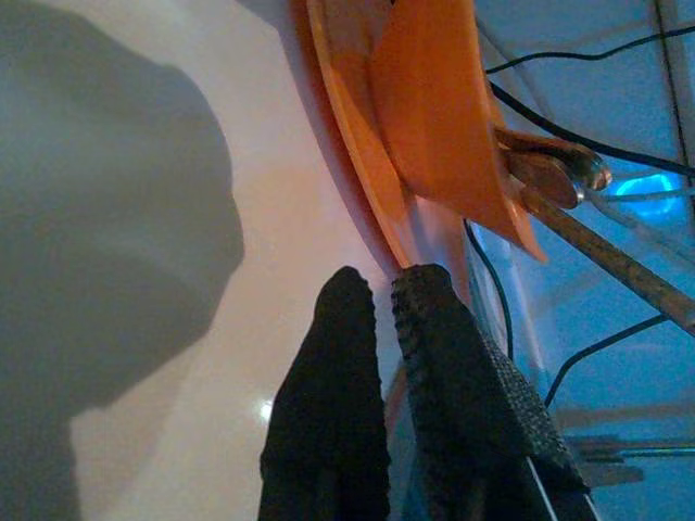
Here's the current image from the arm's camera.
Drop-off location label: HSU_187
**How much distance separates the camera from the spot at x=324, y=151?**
approx. 155 mm

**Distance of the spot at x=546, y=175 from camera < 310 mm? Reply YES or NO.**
YES

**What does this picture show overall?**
Two dark gripper fingers point toward a bright curved object beside a pale surface, with cables over a bluish background.

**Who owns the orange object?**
Can't tell from the photo

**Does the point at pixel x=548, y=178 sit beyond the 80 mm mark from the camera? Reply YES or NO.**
YES

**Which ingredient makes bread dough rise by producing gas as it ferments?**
Yeast

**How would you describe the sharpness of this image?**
Soft and grainy

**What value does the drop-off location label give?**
HSU_187

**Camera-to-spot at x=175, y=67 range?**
approx. 100 mm

